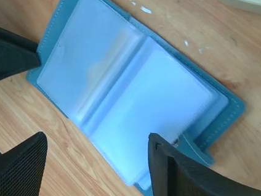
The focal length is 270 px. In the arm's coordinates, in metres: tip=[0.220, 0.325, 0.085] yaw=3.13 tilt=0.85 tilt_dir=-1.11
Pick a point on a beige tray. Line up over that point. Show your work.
Beige tray: at (249, 5)
Where the gripper would land: (133, 123)
Offset right in the picture: about 0.072 m
Offset up in the picture: about 0.072 m
Picture right, in the arm's axes = (cos(yaw), sin(yaw)) = (cos(3.13), sin(3.13)) = (-1.000, 0.012)
Picture up, in the arm's axes = (-sin(yaw), cos(yaw)) = (-0.012, -1.000)
Move = offset right * picture right + offset up * picture up = 0.072 * (-1.000, 0.012) + 0.072 * (-0.012, -1.000) = (-0.073, -0.071) m
New position = tip + move = (0.220, 0.325) + (-0.073, -0.071) = (0.147, 0.254) m
Distance to move = sqrt((-0.073)^2 + (-0.071)^2) = 0.102 m
Lined up to begin with (within 0.02 m)? 0.102 >= 0.02, so no
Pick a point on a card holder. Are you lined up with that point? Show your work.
Card holder: at (126, 89)
Where the gripper would land: (133, 123)
Offset right in the picture: about -0.007 m
Offset up in the picture: about 0.025 m
Picture right, in the arm's axes = (cos(yaw), sin(yaw)) = (cos(3.13), sin(3.13)) = (-1.000, 0.012)
Picture up, in the arm's axes = (-sin(yaw), cos(yaw)) = (-0.012, -1.000)
Move = offset right * picture right + offset up * picture up = -0.007 * (-1.000, 0.012) + 0.025 * (-0.012, -1.000) = (0.007, -0.025) m
New position = tip + move = (0.220, 0.325) + (0.007, -0.025) = (0.227, 0.300) m
Distance to move = sqrt(0.007^2 + (-0.025)^2) = 0.026 m
Lined up (within 0.02 m)? 0.026 >= 0.02, so no
